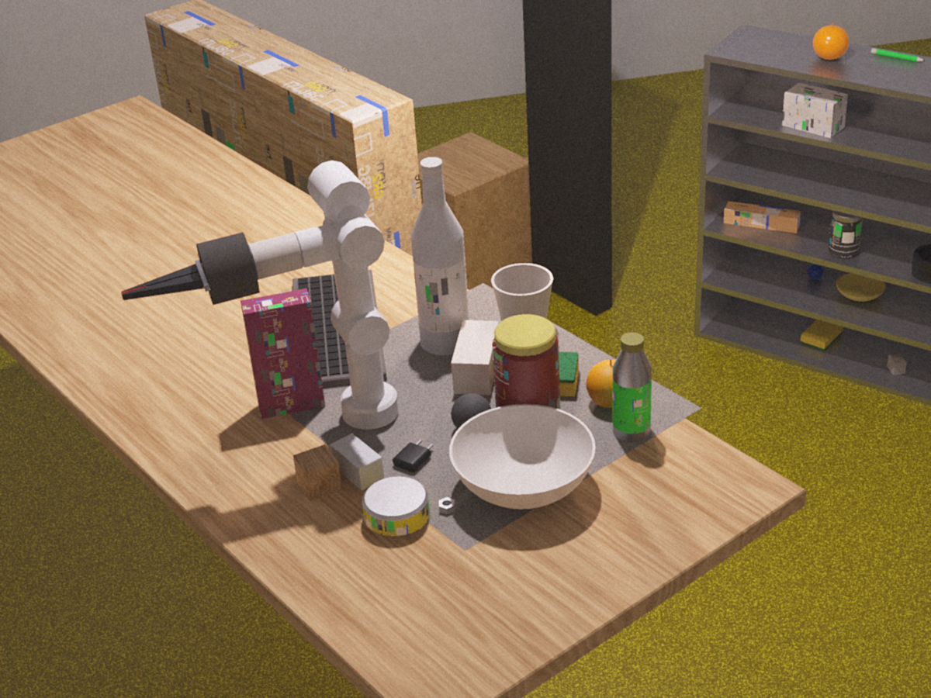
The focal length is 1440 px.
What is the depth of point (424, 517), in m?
1.82
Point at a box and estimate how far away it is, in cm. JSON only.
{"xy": [474, 358], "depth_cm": 203.5}
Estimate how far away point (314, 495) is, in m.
1.88
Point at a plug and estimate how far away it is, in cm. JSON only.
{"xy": [412, 457], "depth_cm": 192.1}
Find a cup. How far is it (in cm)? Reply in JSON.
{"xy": [522, 290], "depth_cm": 219.8}
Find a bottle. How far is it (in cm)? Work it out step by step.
Pixel: (631, 390)
Opposite edges: (612, 387), (651, 387)
Size in pixels = 651 - 612 = 39 px
Real size: about 5.1 cm
Depth = focal length * real size / size in pixels = 1440 * 5.1 / 39 = 188.3 cm
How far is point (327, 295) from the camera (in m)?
2.27
